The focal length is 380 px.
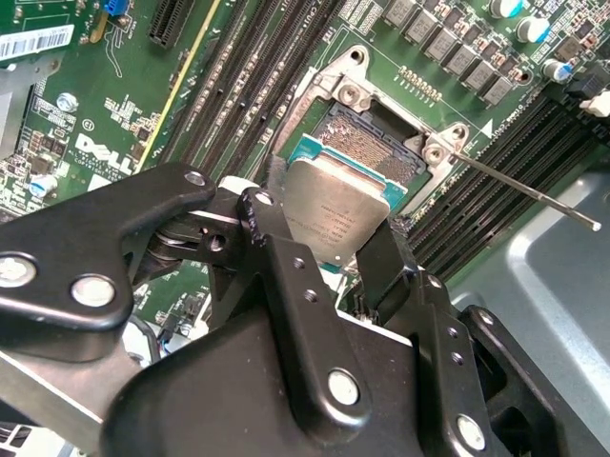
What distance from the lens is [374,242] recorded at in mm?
145

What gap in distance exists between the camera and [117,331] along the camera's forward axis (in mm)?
60

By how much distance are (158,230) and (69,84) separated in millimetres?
106

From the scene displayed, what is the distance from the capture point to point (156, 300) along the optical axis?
8.74 inches

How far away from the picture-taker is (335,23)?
14.3 centimetres

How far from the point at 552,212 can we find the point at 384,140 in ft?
0.310

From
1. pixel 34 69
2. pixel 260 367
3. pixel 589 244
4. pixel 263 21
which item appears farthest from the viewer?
pixel 589 244

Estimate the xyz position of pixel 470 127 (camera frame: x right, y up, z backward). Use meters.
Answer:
(0.073, 0.043, -0.164)

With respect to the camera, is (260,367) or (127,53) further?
(127,53)

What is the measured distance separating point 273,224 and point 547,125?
133 millimetres

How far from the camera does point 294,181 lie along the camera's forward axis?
0.464 ft

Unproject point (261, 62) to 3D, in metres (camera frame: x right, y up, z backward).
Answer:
(-0.017, 0.066, -0.150)

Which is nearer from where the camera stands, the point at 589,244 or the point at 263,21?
the point at 263,21

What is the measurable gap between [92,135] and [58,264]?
0.425 feet

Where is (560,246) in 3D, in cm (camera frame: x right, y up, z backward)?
(12.0, -0.9, -17.5)

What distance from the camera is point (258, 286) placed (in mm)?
88

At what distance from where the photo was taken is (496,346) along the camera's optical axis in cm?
10.2

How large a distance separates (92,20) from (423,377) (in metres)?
0.152

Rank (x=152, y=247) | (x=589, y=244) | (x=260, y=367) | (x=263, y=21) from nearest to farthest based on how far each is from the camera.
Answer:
1. (x=260, y=367)
2. (x=152, y=247)
3. (x=263, y=21)
4. (x=589, y=244)

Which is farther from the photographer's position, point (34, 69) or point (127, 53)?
point (127, 53)

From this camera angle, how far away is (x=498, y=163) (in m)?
0.172

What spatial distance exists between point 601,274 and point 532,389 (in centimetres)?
9.2

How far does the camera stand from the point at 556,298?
0.163m
